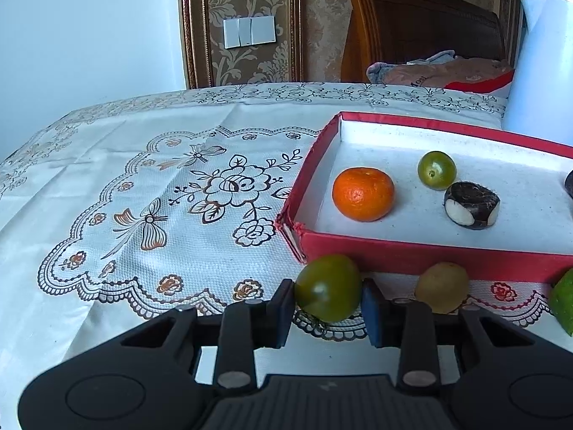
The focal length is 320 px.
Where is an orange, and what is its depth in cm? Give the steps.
Location: (362, 193)
Endpoints: (332, 192), (394, 196)
Span in the image = sqrt((394 - 332)^2 + (196 - 192)^2) = 62 px
Physical span: about 4.3 cm
Distance from the camera = focal length * physical span / span in the image = 320 * 4.3 / 62 = 22.2 cm
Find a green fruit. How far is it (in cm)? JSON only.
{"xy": [327, 291], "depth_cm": 13.7}
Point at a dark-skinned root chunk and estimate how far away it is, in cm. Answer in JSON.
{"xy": [470, 205], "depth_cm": 20.9}
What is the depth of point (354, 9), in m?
1.002
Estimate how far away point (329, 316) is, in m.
0.140
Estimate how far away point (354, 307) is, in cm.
14.4
